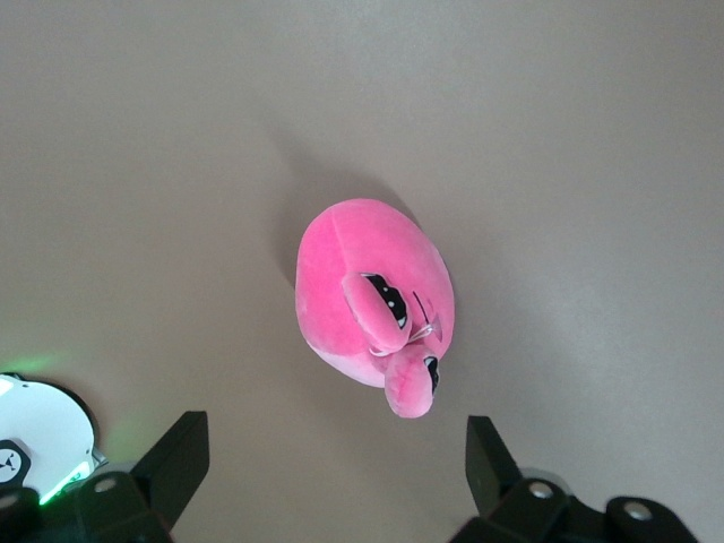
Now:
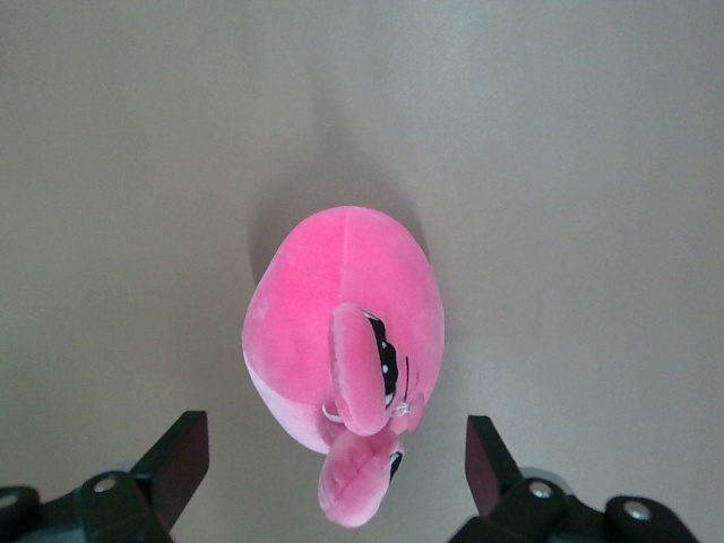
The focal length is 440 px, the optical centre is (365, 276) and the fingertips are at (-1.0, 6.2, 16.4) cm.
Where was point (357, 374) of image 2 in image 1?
[368, 313]
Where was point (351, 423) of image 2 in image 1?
[381, 346]
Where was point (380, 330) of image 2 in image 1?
[379, 281]
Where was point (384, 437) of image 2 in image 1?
[415, 350]
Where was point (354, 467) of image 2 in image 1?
[401, 376]
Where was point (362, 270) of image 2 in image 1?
[356, 247]
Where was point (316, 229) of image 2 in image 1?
[315, 233]
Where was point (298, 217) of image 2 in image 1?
[302, 230]
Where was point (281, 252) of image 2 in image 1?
[299, 260]
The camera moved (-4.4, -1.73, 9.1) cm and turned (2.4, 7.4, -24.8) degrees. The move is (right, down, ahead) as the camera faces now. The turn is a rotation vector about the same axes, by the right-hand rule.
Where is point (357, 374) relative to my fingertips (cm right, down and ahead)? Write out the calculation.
Same point in image 1: (368, 313)
Lens distortion: small
Corrected for the turn = (368, 313) rotated by (-2.4, -7.4, 24.8) degrees = (292, 317)
Disparity in x = 292 - 357 = -65 px
Pixels from centre = 292 - 365 = -73 px
Depth = (focal length * move right - pixels from centre * move ahead) / disparity = (440 * (-4.4) - (-73) * 9.1) / (-65) = (-1936 - (-664.3)) / (-65) = -1271.7 / (-65) = 19.6 cm
Right of the camera = (x - centre x) * depth / focal length = (357 - 365) * 19.6 / 440 = -0.4 cm
Down from the camera = (y - centre y) * depth / focal length = (374 - 276) * 19.6 / 440 = 4.4 cm
Offset = (right, down, depth) - fingertips = (-0.4, 4.4, 19.6) - (-1.0, 6.2, 16.4) = (0.6, -1.8, 3.2) cm
Between the fingers? no
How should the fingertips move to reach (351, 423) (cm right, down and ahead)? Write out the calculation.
Same point in image 1: (381, 346)
Lens distortion: small
Corrected for the turn = (381, 346) rotated by (-2.4, -7.4, 24.8) degrees = (290, 353)
Disparity in y = 353 - 423 = -70 px
Pixels from centre = 353 - 276 = 77 px
Depth = (focal length * move down - pixels from centre * move ahead) / disparity = (440 * (-1.73) - 77 * 9.1) / (-70) = (-761.2 - 700.7) / (-70) = -1461.9 / (-70) = 20.9 cm
Right of the camera = (x - centre x) * depth / focal length = (351 - 365) * 20.9 / 440 = -0.7 cm
Down from the camera = (y - centre y) * depth / focal length = (423 - 276) * 20.9 / 440 = 7.0 cm
Offset = (right, down, depth) - fingertips = (-0.7, 7.0, 20.9) - (-1.0, 6.2, 16.4) = (0.3, 0.8, 4.5) cm
Between the fingers? no
